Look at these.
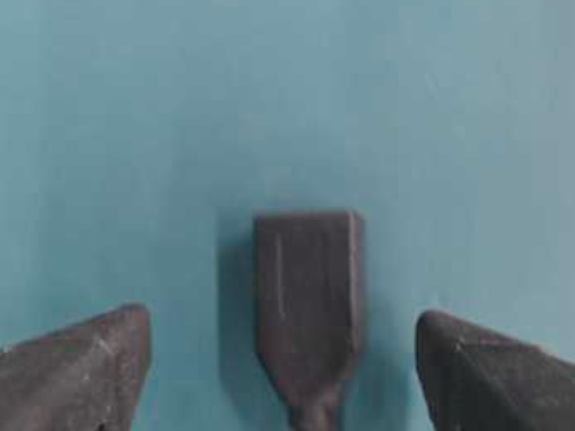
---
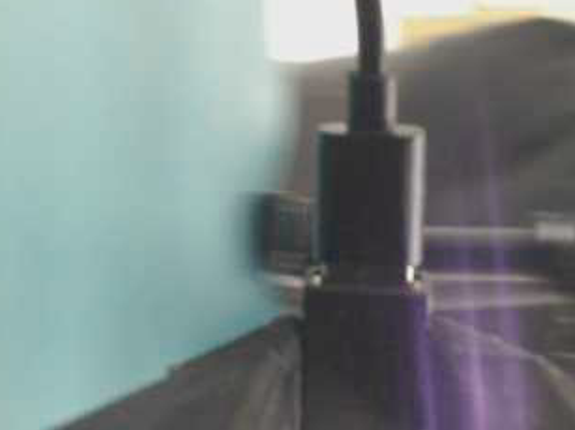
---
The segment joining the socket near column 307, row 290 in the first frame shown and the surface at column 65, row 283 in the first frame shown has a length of 0.04 m.
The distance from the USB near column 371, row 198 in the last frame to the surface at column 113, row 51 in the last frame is 0.25 m.
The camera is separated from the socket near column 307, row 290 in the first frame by 0.16 m.
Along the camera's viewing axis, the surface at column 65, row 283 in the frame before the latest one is 0.18 m out.
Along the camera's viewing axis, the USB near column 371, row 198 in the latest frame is 0.16 m out.
